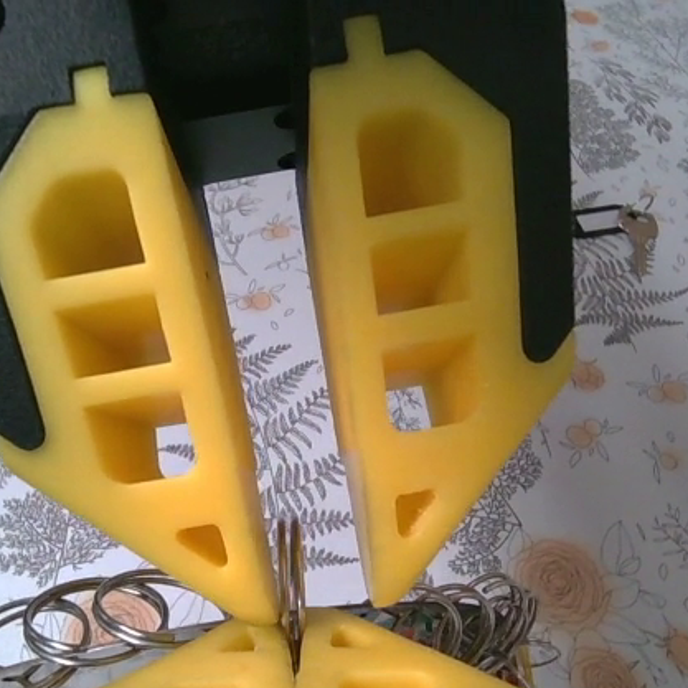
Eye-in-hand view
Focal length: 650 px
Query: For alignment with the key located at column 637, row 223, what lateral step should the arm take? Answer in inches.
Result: Close to 8.7 in right.
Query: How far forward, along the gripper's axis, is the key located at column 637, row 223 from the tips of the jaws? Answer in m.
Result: 0.337 m more.
